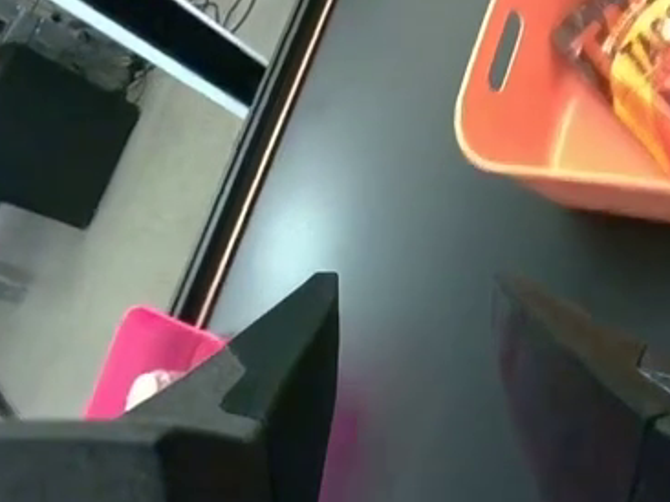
If this photo were printed on thin paper and viewed from the front, which side would the pink bin at (x=160, y=343) be on, left or right?

Left.

Moving the pink bin at (x=160, y=343) which way, left or right, would make it more off-centre in the picture?

Left.

